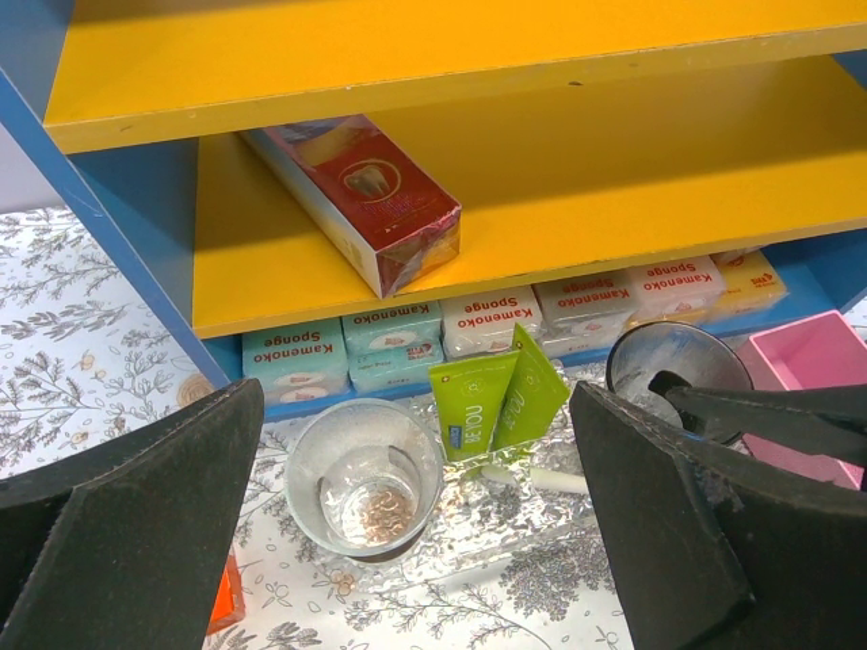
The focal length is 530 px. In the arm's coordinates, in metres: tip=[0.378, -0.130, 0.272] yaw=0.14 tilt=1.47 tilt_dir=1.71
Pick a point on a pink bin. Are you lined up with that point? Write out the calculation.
Pink bin: at (810, 352)
Where the gripper would land if lowered straight down: (416, 525)
Error right in the image ≈ 0.299 m
Error up in the image ≈ 0.143 m
Image right, in the arm's axes = (cos(yaw), sin(yaw)) = (cos(0.14), sin(0.14)) = (0.990, 0.140)
Image up, in the arm's axes = (-sin(yaw), cos(yaw)) = (-0.140, 0.990)
Move = error right × image right + error up × image up = 0.299 × (0.990, 0.140) + 0.143 × (-0.140, 0.990) = (0.276, 0.183) m
Target = tip + move = (0.378, -0.130) + (0.276, 0.183) = (0.654, 0.053) m
Distance to move = √(0.276² + 0.183²) = 0.331 m
Lined up (within 0.02 m)? 0.331 ≥ 0.02, so no
